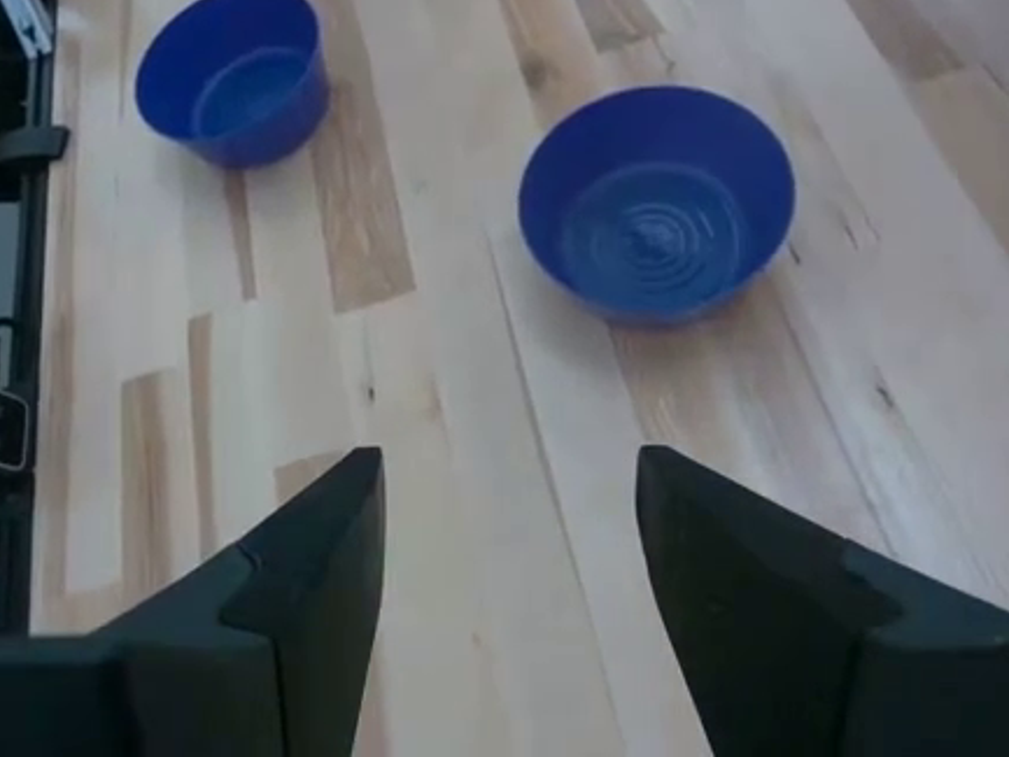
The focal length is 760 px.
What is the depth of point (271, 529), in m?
0.08
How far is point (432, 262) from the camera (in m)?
0.40
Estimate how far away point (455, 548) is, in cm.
33.5
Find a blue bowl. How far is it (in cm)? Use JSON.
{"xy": [655, 194], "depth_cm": 37.6}
